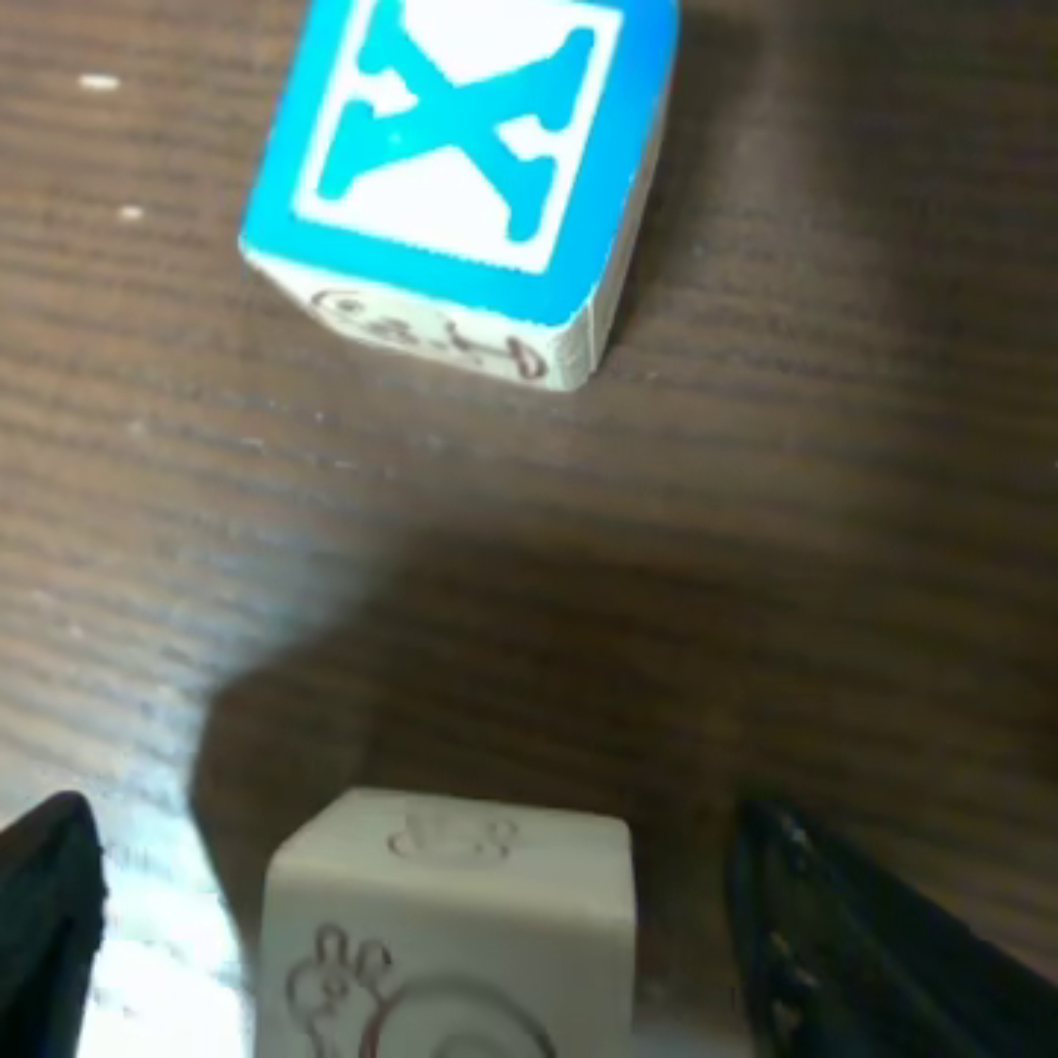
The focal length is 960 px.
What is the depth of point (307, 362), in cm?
11.1
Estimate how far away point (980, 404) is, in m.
0.096
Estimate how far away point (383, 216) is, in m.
0.079
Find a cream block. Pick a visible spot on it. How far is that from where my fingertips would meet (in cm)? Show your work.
Where the fingertips would meet: pixel (394, 875), depth ≈ 9.5 cm
Cream block: pixel (451, 918), depth ≈ 7.5 cm
Forward = object depth - fingertip depth = 7.5 - 9.5 = -2.0 cm
Right of the fingertips ≈ 0.4 cm
Down from the fingertips ≈ -0.4 cm
Distance = √(forward² + right² + down²) = √((-2.0)² + 0.4² + (-0.4)²) = 2.1 cm
